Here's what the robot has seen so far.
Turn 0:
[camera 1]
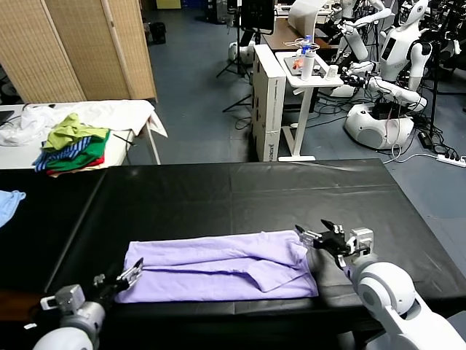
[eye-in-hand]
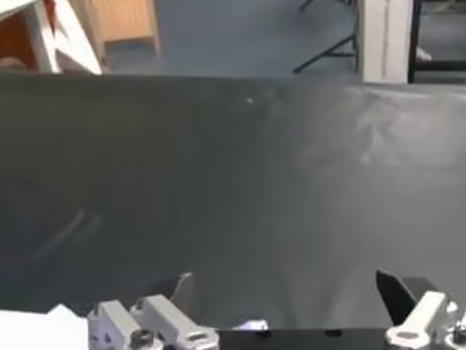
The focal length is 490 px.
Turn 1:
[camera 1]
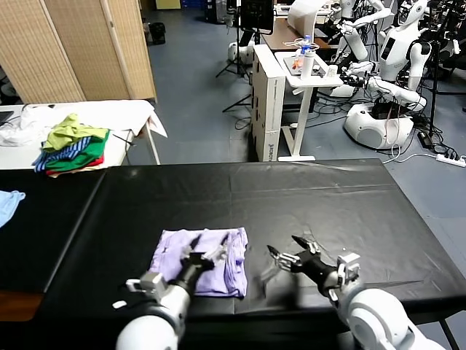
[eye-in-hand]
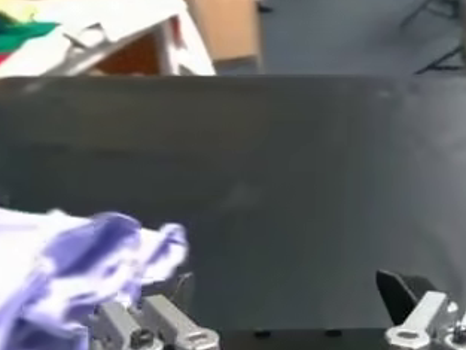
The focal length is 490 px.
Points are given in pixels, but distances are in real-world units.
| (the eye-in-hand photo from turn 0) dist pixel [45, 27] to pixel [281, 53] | 1.63 meters. |
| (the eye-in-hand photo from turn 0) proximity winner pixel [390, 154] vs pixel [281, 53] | Pixel [390, 154]. |
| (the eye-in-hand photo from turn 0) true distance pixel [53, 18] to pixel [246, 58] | 1.50 meters. |
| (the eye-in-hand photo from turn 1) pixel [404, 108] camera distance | 0.51 meters. |
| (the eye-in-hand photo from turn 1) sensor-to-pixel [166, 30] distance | 1.31 meters. |
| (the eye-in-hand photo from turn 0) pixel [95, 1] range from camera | 2.58 meters. |
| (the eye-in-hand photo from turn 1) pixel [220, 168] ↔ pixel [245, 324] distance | 0.19 meters. |
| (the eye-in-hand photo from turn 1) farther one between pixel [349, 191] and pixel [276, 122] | Pixel [276, 122]. |
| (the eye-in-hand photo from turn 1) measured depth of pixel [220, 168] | 0.48 meters. |
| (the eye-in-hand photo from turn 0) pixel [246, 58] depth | 2.63 meters. |
